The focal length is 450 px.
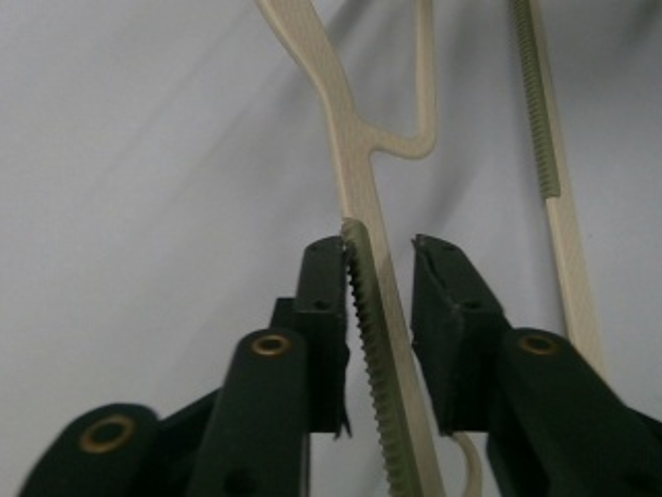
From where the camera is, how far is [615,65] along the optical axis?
168 millimetres

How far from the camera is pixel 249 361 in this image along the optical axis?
6.7 centimetres

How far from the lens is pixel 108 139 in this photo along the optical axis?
8.13 inches

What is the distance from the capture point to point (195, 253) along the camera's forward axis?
0.17 m

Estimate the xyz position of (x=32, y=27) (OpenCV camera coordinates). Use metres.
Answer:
(-0.166, -0.123, 0.249)

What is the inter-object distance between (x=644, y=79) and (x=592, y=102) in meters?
0.02

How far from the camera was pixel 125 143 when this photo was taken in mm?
203

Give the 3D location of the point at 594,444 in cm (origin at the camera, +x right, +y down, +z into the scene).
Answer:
(2.9, 2.2, 4.9)

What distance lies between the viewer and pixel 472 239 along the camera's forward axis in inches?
6.09

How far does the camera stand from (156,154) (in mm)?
198

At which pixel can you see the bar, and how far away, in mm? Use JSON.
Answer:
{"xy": [543, 125], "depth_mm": 165}

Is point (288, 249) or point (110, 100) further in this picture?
point (110, 100)

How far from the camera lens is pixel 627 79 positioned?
0.17 meters

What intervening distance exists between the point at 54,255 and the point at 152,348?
66 mm

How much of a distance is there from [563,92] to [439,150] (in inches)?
2.04

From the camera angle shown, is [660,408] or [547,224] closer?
[660,408]
